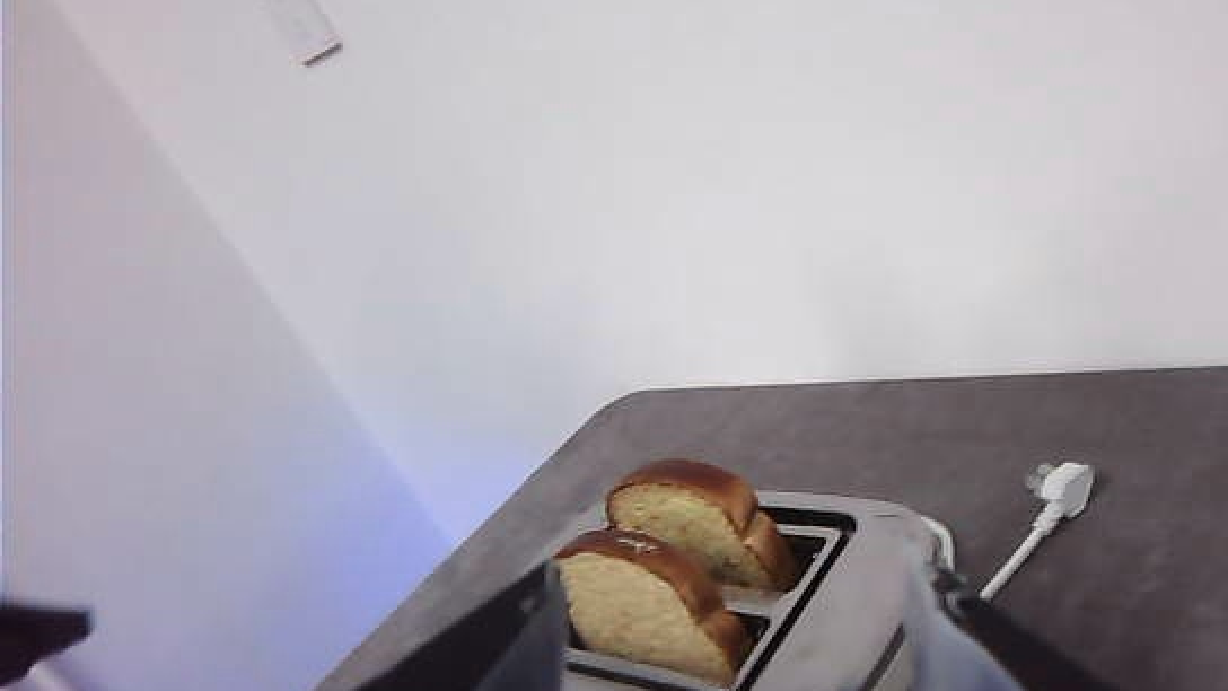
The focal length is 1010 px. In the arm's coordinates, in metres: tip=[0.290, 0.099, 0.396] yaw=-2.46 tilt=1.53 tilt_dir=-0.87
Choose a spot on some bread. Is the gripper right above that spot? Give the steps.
Bread: pixel (689, 504)
Going straight down, the gripper lands: below the image
Error right in the image ≈ -0.087 m
Error up in the image ≈ 0.341 m
Image right, in the arm's axes = (cos(yaw), sin(yaw)) = (cos(-2.46), sin(-2.46)) = (-0.777, -0.630)
Image up, in the arm's axes = (-sin(yaw), cos(yaw)) = (0.630, -0.777)
Move = error right × image right + error up × image up = -0.087 × (-0.777, -0.630) + 0.341 × (0.630, -0.777) = (0.282, -0.210) m
New position = tip + move = (0.290, 0.099) + (0.282, -0.210) = (0.572, -0.111) m
Distance to move = √(0.282² + (-0.210)²) = 0.352 m
Lined up (within 0.02 m)? 0.352 ≥ 0.02, so no
